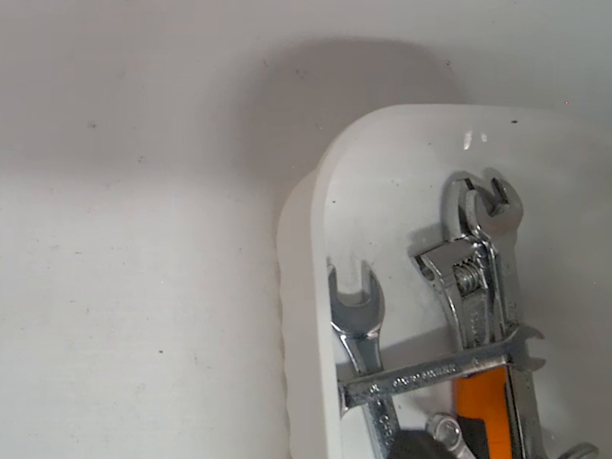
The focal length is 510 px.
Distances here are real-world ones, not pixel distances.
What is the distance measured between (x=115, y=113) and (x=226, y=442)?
0.156m

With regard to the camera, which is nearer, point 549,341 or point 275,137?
point 275,137

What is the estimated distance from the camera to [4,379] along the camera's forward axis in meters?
0.203

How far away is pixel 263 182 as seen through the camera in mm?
266

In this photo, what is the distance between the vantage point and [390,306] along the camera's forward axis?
28.6 cm

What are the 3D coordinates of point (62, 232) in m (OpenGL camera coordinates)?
(-0.114, -0.002, -0.220)

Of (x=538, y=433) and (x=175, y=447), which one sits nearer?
(x=175, y=447)

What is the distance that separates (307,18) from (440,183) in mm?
113

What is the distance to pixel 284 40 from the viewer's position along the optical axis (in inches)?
11.11

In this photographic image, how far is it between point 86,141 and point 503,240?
0.218 metres

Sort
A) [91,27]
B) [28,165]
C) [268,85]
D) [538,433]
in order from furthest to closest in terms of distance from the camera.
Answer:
[538,433]
[268,85]
[91,27]
[28,165]

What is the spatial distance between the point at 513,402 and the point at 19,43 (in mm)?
297

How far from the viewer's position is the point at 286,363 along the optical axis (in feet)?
0.815

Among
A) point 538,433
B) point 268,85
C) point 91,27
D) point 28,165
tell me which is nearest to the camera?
point 28,165

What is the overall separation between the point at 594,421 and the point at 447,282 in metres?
0.087

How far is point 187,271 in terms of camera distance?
0.244 metres

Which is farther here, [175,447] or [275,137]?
[275,137]

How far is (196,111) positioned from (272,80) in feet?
0.153

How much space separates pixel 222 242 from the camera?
0.829 ft

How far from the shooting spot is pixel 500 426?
0.952 ft

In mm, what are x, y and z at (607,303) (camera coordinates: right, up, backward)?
(132, -29, -287)

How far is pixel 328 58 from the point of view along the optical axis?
292mm

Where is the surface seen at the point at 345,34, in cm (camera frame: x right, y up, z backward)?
(2.1, 10.6, -29.9)
